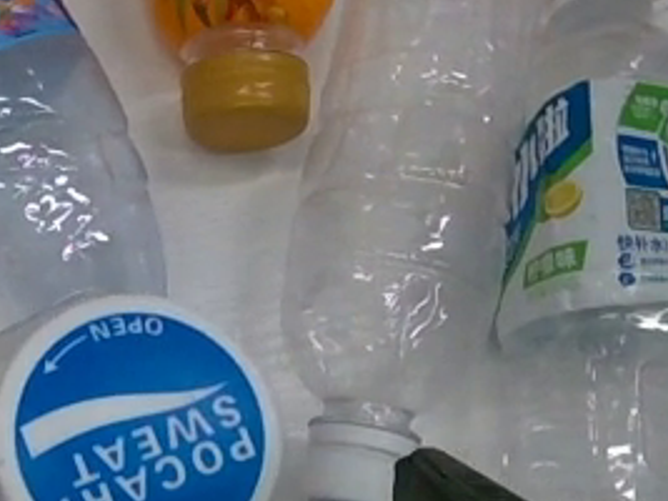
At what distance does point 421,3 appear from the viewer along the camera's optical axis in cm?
32.0

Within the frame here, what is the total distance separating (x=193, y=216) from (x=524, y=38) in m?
0.117

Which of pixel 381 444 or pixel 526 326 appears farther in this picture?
pixel 526 326

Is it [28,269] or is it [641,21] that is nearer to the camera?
[28,269]

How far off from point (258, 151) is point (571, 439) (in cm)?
13.6

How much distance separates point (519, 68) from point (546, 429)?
112 mm

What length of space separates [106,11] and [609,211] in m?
0.175

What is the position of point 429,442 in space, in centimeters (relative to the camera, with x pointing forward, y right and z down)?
(32.1, 3.0, 6.2)

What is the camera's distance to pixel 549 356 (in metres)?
0.303

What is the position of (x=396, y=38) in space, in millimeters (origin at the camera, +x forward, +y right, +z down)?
(315, 18, -64)

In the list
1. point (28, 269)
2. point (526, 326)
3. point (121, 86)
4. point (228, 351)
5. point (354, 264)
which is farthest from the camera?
point (121, 86)

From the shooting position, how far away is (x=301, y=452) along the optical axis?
0.306 metres

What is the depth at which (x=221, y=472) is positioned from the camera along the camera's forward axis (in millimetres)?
89

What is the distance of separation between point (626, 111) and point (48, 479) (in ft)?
0.851

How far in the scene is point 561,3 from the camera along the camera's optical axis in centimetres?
35.5

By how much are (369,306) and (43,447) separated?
0.658ft

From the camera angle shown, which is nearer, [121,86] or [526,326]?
[526,326]

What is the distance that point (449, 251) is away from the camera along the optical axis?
294 millimetres

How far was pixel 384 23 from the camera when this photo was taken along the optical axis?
1.043ft

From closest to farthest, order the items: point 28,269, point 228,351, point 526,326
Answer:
1. point 228,351
2. point 28,269
3. point 526,326

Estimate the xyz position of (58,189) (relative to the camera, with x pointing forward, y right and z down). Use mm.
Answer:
(262, -75, -17)

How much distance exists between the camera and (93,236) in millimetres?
267

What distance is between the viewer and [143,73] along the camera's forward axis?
334 millimetres
